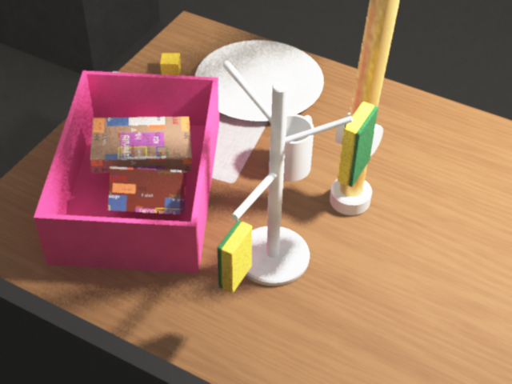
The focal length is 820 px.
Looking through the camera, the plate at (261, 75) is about 1.76 m away.
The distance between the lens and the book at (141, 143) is 1.48 m.
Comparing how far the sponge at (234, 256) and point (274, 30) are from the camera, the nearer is the sponge at (234, 256).
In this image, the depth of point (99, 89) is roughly 1.60 m.
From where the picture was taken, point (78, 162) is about 1.54 m away.
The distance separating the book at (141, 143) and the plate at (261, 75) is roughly 0.39 m.
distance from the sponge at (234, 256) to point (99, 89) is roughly 0.59 m
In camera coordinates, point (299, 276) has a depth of 1.39 m.
